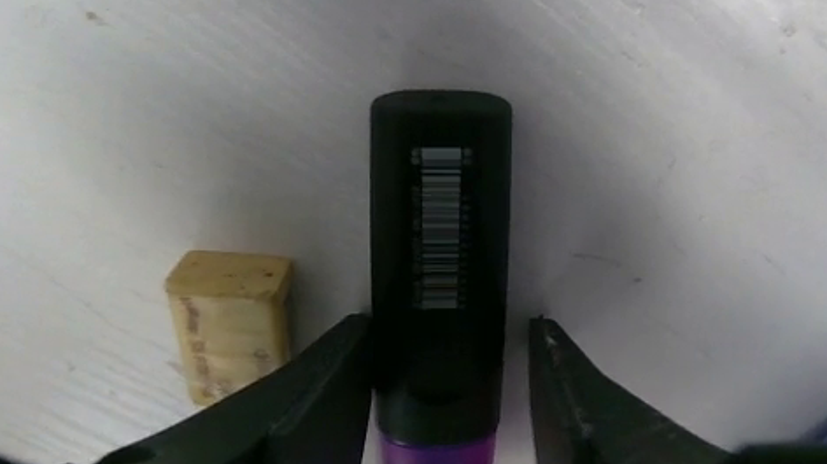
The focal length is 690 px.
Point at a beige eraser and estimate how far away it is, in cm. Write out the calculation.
Location: (228, 300)
Endpoints: (175, 326), (287, 331)
Size in the image = √((287 − 175)² + (331 − 326)²) = 112 px
Actual size ≈ 2.2 cm
Distance = focal length × actual size / size in the image = 690 × 2.2 / 112 = 13.6 cm
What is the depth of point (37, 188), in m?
0.135
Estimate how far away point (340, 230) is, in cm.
13.8
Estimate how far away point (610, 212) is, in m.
0.134
